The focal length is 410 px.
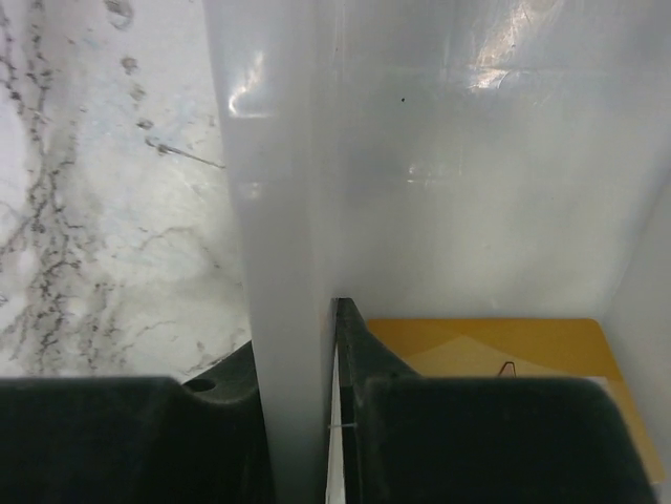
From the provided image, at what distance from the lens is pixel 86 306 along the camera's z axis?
0.524 feet

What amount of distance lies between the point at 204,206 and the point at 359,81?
2.52 inches

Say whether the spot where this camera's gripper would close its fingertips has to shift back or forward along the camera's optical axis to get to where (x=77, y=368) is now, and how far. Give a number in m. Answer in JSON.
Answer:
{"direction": "forward", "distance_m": 0.027}

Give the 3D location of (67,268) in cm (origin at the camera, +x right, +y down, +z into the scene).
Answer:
(-10.1, 0.5, 15.1)

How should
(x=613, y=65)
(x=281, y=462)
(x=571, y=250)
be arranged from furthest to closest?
1. (x=571, y=250)
2. (x=613, y=65)
3. (x=281, y=462)

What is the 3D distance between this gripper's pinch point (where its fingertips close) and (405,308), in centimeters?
3.1

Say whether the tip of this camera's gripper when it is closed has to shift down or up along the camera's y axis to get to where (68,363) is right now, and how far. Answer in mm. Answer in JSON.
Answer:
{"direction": "down", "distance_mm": 27}

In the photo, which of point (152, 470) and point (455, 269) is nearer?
point (152, 470)

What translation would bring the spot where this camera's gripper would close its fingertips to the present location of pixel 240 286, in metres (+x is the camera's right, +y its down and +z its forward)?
(-0.031, -0.008, 0.004)

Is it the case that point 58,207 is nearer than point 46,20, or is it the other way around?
point 46,20

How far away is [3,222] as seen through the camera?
142 millimetres

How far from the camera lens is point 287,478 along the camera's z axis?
81 millimetres

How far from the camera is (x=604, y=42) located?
0.356 ft

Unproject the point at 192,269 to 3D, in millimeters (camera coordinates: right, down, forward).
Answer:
(-53, 5, 150)

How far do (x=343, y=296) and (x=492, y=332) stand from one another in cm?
5.6

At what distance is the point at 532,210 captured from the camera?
0.132 metres

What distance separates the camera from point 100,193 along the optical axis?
5.36 inches

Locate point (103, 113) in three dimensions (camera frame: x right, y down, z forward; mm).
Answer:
(-71, -43, 123)

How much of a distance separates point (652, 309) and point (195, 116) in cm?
15.8

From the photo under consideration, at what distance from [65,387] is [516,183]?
128 mm

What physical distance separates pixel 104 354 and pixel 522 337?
168 mm

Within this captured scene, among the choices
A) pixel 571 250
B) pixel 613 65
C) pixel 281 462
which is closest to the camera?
pixel 281 462

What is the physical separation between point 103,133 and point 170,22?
4.1cm

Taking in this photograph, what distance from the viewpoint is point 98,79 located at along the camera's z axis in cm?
11.9

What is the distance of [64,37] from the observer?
0.114m

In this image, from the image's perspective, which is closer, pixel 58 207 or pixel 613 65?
pixel 613 65

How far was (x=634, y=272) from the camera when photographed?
0.453 feet
